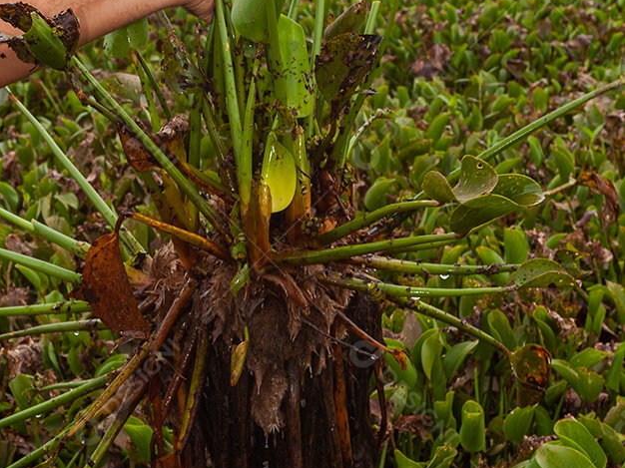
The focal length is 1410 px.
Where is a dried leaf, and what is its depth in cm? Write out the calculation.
Location: (111, 288)
Edges: (94, 241), (126, 332)
Size in pixels = √((126 - 94)² + (332 - 241)²) = 96 px
Physical size ≈ 8.3 cm
Depth = focal length · physical size / size in pixels = 1410 · 8.3 / 96 = 121.9 cm
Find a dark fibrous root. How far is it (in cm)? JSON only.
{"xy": [265, 414], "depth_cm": 128.1}
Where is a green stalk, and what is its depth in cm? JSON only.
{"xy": [228, 74], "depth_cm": 128.1}
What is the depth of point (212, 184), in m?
1.304
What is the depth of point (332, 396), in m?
1.330
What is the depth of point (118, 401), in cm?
129.9
